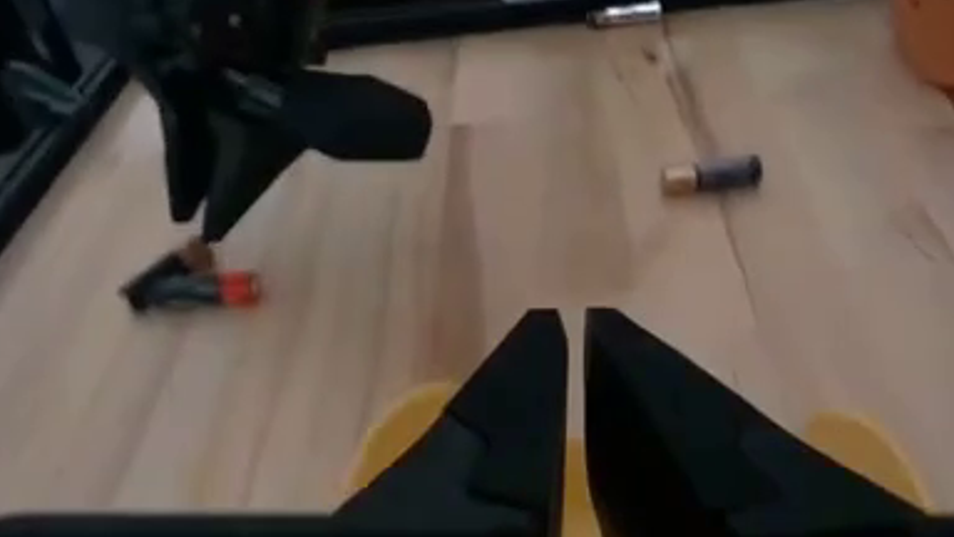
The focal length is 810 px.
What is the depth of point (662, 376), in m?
0.083
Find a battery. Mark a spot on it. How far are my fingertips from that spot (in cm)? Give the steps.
Where the fingertips would meet: pixel (567, 347), depth ≈ 11.0 cm
Battery: pixel (721, 175), depth ≈ 40.0 cm
Ahead = object depth - fingertip depth = 40.0 - 11.0 = 29.0 cm
Right of the fingertips ≈ 10.4 cm
Down from the fingertips ≈ -3.5 cm
Straight-line distance = √(ahead² + right² + down²) = √(29.0² + 10.4² + (-3.5)²) = 31.0 cm
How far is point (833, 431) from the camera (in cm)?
23.3
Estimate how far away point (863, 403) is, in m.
0.297
